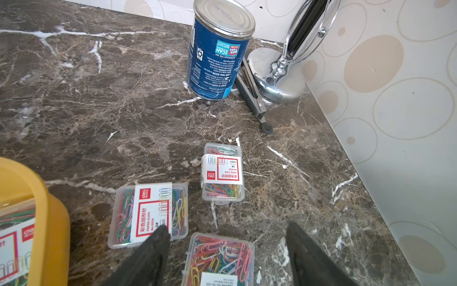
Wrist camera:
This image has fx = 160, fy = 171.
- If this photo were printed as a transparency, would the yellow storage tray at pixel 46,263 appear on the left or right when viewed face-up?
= left
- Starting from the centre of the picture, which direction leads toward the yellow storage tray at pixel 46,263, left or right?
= left
